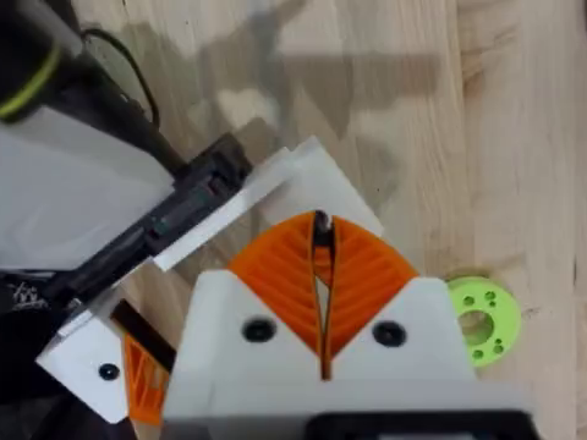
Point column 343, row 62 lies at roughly 349 mm from the camera.
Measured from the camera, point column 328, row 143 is 369 mm away.
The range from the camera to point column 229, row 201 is 183 mm.
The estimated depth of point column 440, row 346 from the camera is 129 mm.
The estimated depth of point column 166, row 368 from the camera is 240 mm.
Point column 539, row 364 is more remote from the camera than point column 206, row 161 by 253 mm.
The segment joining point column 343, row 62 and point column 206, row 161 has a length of 209 mm.
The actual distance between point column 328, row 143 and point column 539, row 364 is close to 305 mm.
